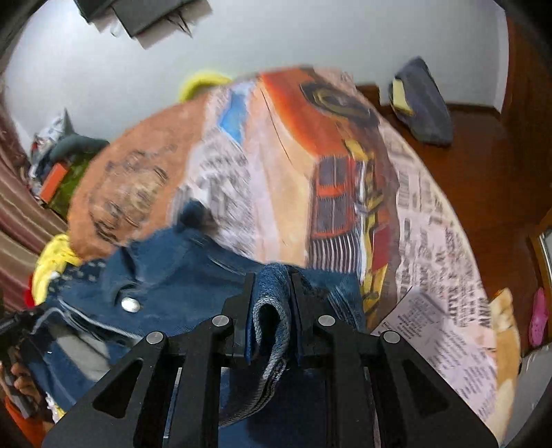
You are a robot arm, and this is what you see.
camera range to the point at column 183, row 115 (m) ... 0.420
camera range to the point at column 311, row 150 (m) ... 0.285
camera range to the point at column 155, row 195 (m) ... 0.369
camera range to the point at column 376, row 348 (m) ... 0.062
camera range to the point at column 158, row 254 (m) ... 0.214
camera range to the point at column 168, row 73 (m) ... 0.838
